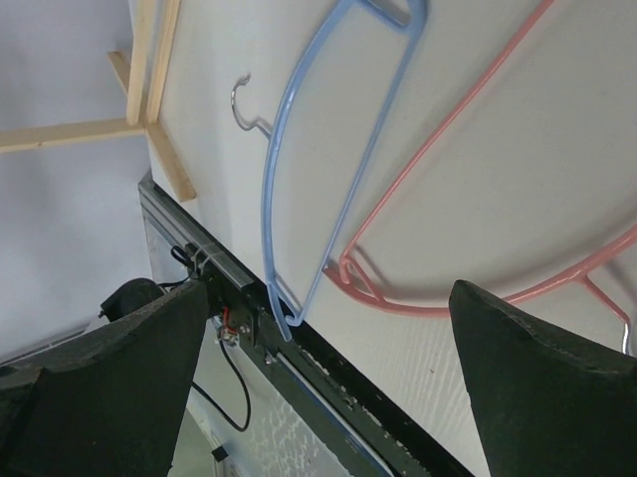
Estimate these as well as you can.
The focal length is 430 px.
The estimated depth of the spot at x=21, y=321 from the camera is 80.8 cm.
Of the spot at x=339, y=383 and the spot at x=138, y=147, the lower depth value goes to the spot at x=339, y=383.
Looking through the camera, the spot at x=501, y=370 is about 10.3 cm away.
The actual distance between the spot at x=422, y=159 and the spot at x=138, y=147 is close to 64.8 cm.
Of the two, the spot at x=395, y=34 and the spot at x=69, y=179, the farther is the spot at x=69, y=179.
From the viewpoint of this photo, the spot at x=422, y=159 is 29.2 cm away.
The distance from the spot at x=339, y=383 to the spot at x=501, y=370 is 38.7 cm.
